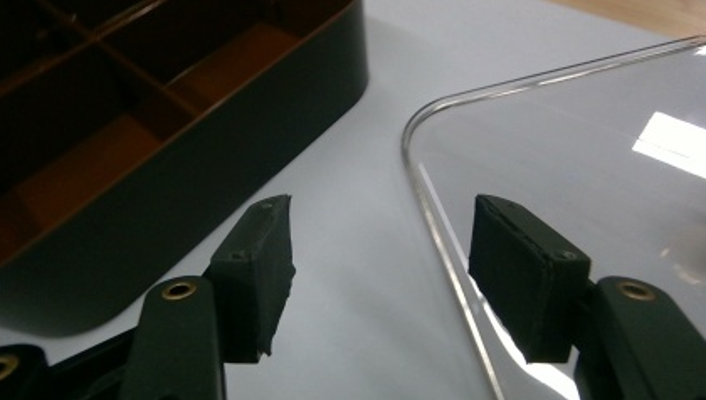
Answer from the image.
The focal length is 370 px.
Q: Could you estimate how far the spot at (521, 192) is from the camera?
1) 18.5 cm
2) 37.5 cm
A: 1
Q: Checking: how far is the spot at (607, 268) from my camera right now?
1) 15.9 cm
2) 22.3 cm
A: 1
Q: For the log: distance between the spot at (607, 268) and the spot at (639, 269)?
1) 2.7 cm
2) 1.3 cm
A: 2
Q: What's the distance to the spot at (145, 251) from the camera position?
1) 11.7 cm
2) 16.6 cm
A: 2
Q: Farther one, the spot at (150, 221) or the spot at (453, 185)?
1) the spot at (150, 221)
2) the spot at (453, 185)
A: 2
